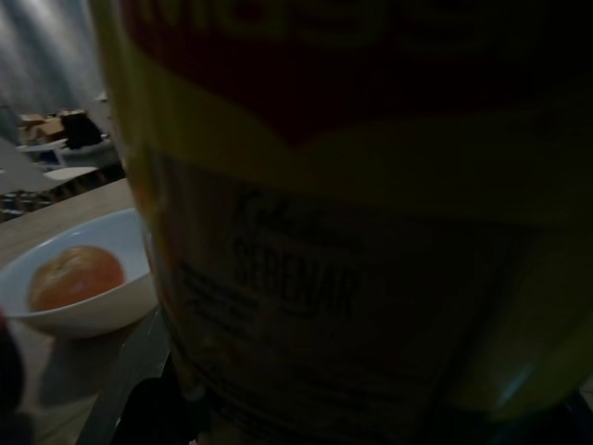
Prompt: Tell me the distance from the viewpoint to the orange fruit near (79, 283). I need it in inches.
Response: 11 inches

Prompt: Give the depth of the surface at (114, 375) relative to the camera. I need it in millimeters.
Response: 66 millimeters

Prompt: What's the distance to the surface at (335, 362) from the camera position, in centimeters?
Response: 6 centimeters

